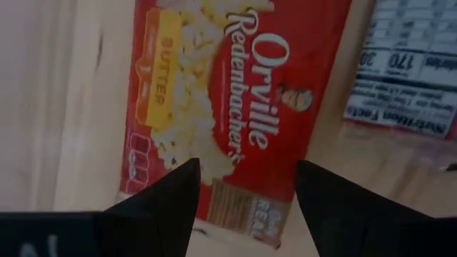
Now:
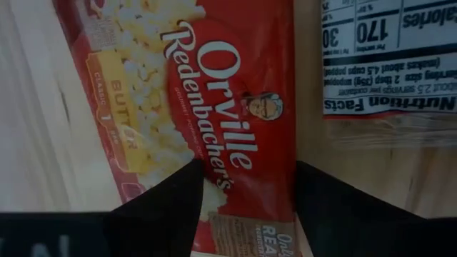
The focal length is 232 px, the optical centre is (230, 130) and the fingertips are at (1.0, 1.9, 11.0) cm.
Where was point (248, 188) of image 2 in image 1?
[256, 164]
